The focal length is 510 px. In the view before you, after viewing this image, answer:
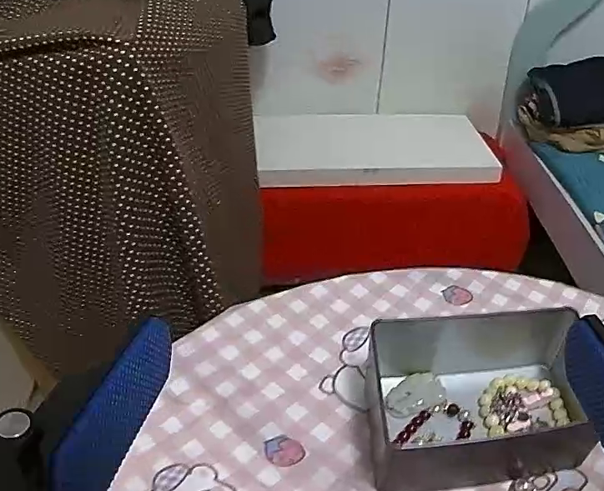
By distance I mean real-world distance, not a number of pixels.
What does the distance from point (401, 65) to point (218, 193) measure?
2.412 feet

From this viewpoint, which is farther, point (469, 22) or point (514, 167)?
point (514, 167)

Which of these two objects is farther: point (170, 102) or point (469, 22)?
point (469, 22)

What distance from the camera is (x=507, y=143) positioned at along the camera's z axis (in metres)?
1.37

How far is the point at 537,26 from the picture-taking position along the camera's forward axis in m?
1.21

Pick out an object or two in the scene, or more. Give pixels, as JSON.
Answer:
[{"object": "dark red bead strand", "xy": [434, 422]}, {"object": "pale bead bracelet", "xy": [522, 402]}]

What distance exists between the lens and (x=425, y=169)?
1.18 metres

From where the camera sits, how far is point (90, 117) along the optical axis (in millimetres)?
594

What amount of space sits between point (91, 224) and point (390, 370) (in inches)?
20.02

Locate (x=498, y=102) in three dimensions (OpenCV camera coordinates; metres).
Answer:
(0.574, -0.413, 1.384)

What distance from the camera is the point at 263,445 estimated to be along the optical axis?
32.1 centimetres

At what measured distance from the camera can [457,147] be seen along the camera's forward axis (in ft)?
4.11

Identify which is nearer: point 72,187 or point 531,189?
point 72,187

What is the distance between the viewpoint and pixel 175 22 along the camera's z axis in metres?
0.67

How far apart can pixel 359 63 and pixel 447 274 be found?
40.14 inches

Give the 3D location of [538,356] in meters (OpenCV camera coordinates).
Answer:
(0.172, 0.087, 0.347)

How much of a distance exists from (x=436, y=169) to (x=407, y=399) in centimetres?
92.2

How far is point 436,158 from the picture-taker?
1.21m
